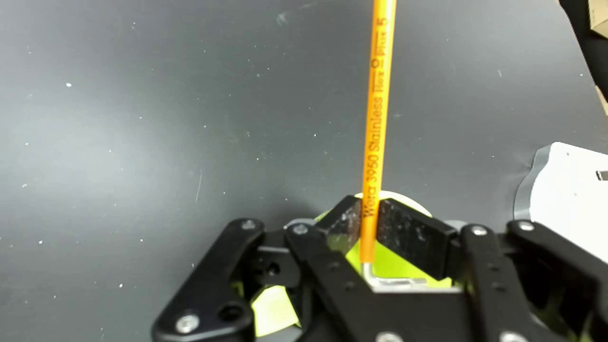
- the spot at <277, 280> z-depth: 10.1 centimetres
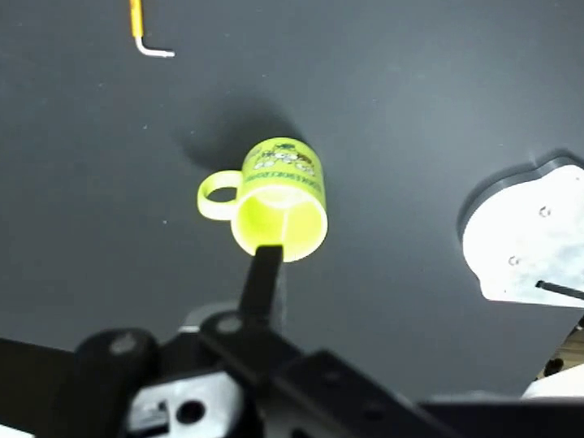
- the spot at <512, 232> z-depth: 63.7 centimetres
